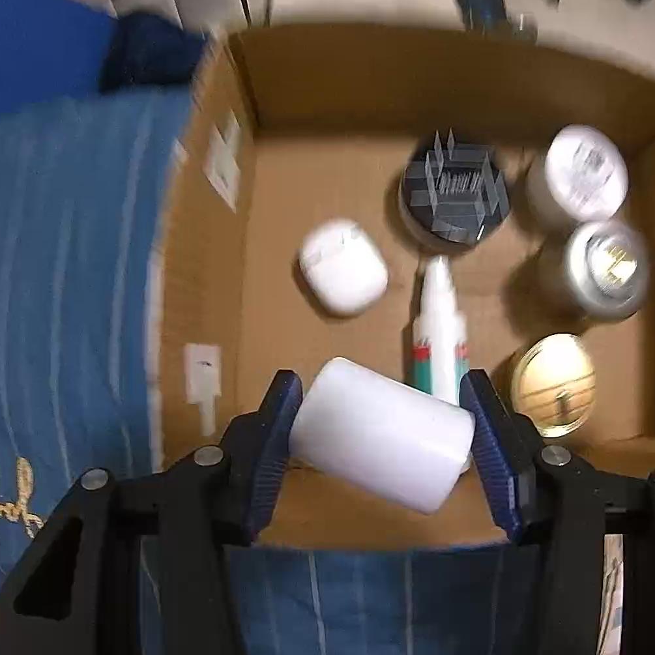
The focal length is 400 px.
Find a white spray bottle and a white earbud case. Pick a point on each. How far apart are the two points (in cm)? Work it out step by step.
White spray bottle: pixel (436, 334), depth ≈ 23.3 cm
White earbud case: pixel (342, 266), depth ≈ 24.8 cm
Gap across the image ≈ 6.9 cm
Depth gap = 24.8 − 23.3 = 1.5 cm
Straight-line distance = √(gap across the image² + depth gap²) = √(6.9² + 1.5²) = 7.1 cm
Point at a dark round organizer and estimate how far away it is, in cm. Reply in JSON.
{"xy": [455, 197], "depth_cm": 25.6}
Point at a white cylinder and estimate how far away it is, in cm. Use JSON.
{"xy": [380, 435], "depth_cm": 9.1}
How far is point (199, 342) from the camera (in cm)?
19.4
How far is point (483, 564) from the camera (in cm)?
23.4
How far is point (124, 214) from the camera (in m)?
0.26
